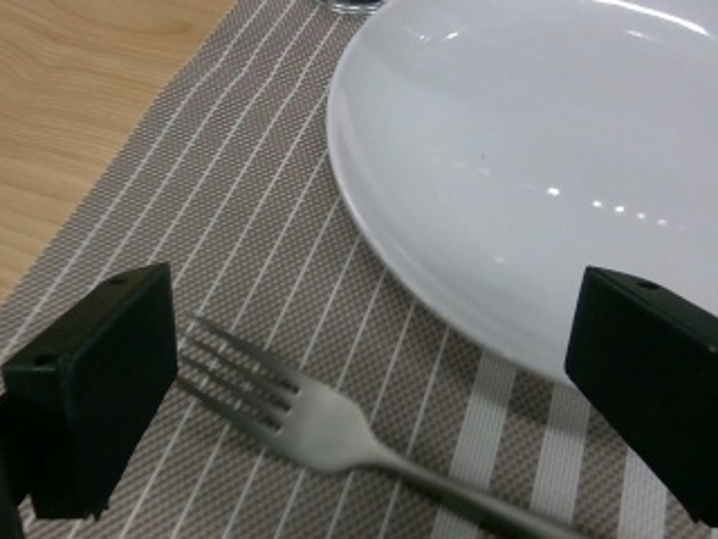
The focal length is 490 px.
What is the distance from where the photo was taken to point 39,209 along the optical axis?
17.1 centimetres

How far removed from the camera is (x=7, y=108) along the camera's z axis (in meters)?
0.194

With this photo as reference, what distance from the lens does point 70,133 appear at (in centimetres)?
18.9

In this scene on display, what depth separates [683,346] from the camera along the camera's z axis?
0.075m

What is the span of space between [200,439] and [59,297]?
7.0 centimetres

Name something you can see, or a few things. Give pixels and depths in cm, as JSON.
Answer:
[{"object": "plate", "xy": [575, 169], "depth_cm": 18.8}, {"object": "metal fork", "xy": [330, 430], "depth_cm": 14.0}, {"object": "placemat", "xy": [218, 225], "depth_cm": 17.2}]

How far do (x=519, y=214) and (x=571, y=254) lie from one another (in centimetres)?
2.2

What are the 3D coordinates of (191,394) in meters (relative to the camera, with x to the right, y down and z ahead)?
(-0.051, 0.038, 0.144)

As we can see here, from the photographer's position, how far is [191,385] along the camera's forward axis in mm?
145

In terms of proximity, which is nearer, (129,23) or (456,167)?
(456,167)

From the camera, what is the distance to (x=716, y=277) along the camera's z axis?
0.557 feet

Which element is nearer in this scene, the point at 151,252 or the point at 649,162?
the point at 151,252

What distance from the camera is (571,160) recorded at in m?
0.190

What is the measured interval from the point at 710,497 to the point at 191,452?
0.389ft

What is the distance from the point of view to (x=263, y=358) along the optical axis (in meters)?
0.147

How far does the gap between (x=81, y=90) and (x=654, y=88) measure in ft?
0.790

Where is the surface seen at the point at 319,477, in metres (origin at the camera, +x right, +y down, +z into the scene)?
(-0.011, 0.058, 0.136)

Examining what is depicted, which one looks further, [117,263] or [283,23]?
[283,23]
